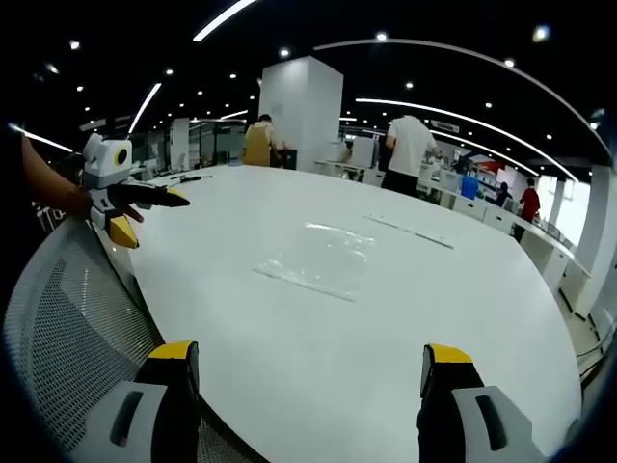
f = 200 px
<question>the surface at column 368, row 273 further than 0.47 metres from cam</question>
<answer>no</answer>
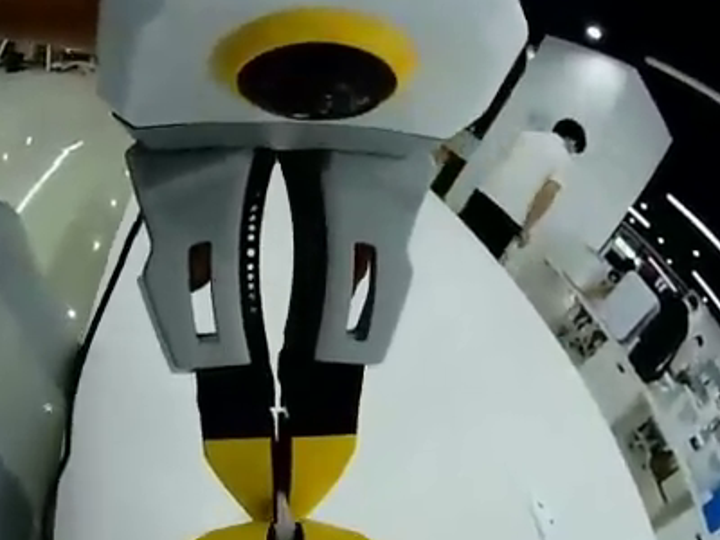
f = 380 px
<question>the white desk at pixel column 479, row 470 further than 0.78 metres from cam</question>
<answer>no</answer>
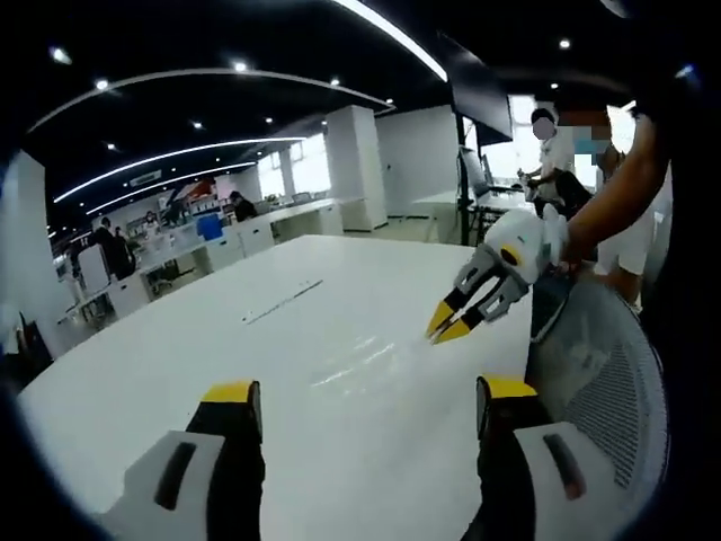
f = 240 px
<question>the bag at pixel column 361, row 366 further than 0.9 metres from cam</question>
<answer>no</answer>
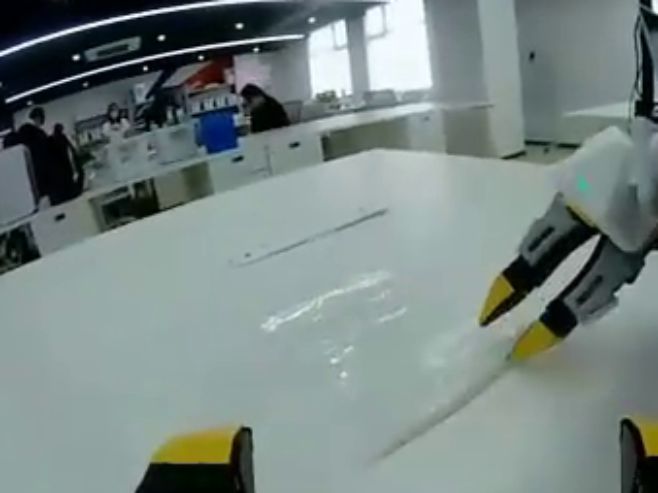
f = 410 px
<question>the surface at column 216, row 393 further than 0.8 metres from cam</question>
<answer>no</answer>
